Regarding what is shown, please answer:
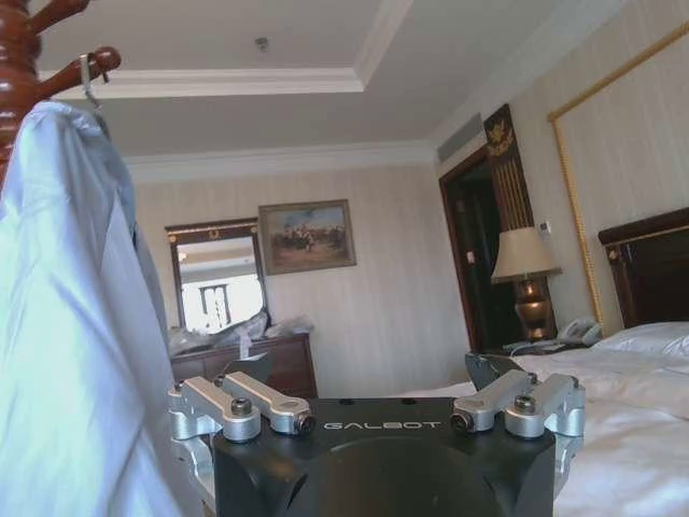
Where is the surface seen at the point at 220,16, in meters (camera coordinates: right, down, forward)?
(-0.675, -1.325, 2.260)

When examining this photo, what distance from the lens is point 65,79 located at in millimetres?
567

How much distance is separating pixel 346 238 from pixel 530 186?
1.616m

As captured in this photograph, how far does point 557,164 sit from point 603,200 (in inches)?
16.80

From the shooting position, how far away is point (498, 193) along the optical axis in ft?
10.788

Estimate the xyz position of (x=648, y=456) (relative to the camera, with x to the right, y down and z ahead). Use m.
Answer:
(0.599, 0.381, 0.832)

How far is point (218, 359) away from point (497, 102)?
2783mm

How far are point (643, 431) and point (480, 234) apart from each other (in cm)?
323.1

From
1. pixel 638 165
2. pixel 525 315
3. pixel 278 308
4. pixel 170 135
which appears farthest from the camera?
pixel 278 308

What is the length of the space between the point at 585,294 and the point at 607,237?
1.462 ft

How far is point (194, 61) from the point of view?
8.525ft

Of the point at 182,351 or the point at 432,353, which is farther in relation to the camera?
the point at 432,353

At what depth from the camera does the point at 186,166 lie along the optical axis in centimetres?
362.5

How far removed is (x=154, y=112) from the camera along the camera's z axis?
9.364 ft

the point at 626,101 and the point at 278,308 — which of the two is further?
the point at 278,308

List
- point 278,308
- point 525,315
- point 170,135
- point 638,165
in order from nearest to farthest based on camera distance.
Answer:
point 638,165
point 525,315
point 170,135
point 278,308

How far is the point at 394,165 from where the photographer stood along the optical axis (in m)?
4.125

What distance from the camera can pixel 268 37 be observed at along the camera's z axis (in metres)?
2.492

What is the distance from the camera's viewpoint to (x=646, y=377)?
3.865ft

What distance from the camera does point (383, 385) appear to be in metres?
3.777

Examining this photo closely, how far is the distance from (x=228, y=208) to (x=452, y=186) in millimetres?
2092

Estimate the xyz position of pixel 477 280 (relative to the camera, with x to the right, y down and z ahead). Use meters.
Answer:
(1.235, 0.159, 3.986)

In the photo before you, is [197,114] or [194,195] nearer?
[197,114]
